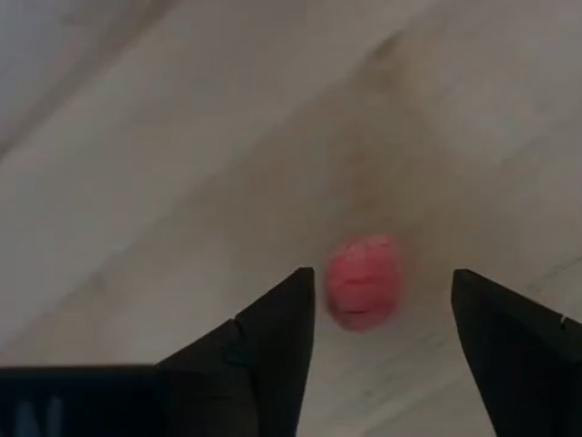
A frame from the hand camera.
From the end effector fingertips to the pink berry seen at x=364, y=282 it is 0.006 meters.
